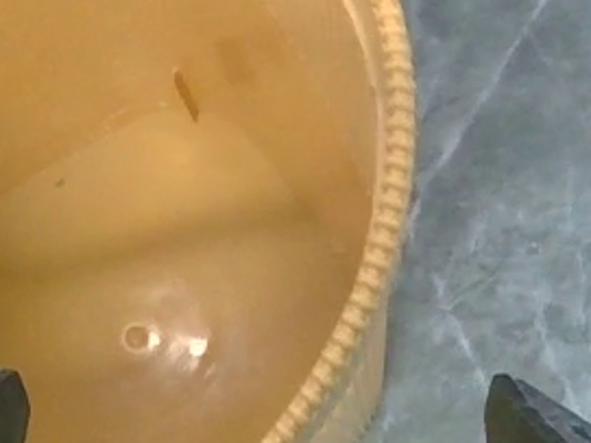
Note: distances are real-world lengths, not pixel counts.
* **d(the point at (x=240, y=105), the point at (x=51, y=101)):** 84 mm
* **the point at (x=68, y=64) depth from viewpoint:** 402 mm
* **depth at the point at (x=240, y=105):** 430 mm
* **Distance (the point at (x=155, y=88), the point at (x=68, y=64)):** 51 mm
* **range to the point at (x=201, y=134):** 461 mm
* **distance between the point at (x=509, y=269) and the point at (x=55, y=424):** 223 mm
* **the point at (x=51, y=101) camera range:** 420 mm
